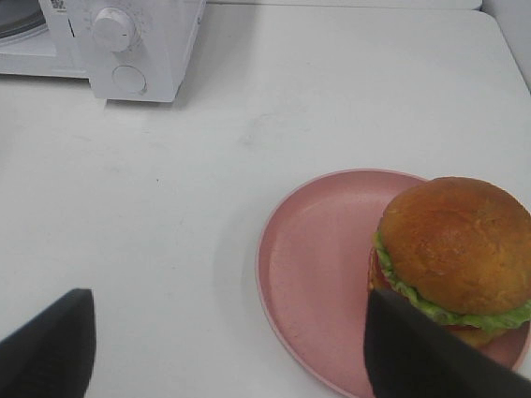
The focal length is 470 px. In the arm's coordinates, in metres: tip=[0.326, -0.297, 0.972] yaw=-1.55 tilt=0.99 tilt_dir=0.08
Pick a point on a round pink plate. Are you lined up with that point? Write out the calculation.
Round pink plate: at (316, 264)
Spot straight below the gripper: below the picture
Error right in the picture ≈ 0.055 m
Error up in the picture ≈ 0.135 m
Picture right, in the arm's axes = (cos(yaw), sin(yaw)) = (cos(-1.55), sin(-1.55)) = (0.021, -1.000)
Picture up, in the arm's axes = (-sin(yaw), cos(yaw)) = (1.000, 0.021)
Move = error right * picture right + error up * picture up = 0.055 * (0.021, -1.000) + 0.135 * (1.000, 0.021) = (0.136, -0.052) m
New position = tip + move = (0.326, -0.297) + (0.136, -0.052) = (0.462, -0.349) m
Length of the move = sqrt(0.136^2 + (-0.052)^2) = 0.146 m
Lined up (within 0.02 m)? 0.146 >= 0.02, so no
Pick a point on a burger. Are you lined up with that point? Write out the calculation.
Burger: at (455, 256)
Spot straight below the gripper: below the picture
Error right in the picture ≈ 0.126 m
Error up in the picture ≈ 0.090 m
Picture right, in the arm's axes = (cos(yaw), sin(yaw)) = (cos(-1.55), sin(-1.55)) = (0.021, -1.000)
Picture up, in the arm's axes = (-sin(yaw), cos(yaw)) = (1.000, 0.021)
Move = error right * picture right + error up * picture up = 0.126 * (0.021, -1.000) + 0.090 * (1.000, 0.021) = (0.093, -0.124) m
New position = tip + move = (0.326, -0.297) + (0.093, -0.124) = (0.419, -0.421) m
Length of the move = sqrt(0.093^2 + (-0.124)^2) = 0.155 m
Lined up (within 0.02 m)? 0.155 >= 0.02, so no
